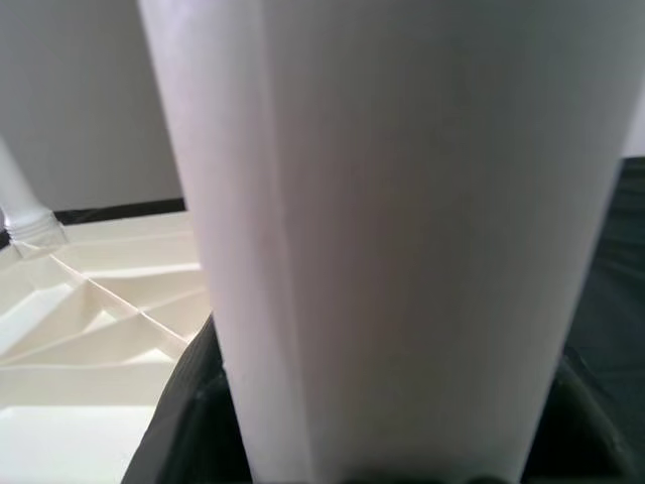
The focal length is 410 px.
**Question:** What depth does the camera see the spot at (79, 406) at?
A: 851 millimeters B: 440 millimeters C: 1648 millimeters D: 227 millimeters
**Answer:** D: 227 millimeters

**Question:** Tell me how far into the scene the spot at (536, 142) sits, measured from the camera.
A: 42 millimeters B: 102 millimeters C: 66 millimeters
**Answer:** A: 42 millimeters

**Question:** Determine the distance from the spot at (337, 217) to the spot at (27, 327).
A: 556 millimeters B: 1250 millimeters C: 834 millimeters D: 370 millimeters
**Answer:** D: 370 millimeters

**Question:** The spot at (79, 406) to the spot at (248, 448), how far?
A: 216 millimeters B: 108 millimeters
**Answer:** A: 216 millimeters

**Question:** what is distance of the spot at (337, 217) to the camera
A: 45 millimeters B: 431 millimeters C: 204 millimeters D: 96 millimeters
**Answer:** A: 45 millimeters

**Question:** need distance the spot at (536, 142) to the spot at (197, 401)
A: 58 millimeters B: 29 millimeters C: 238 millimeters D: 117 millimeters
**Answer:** A: 58 millimeters

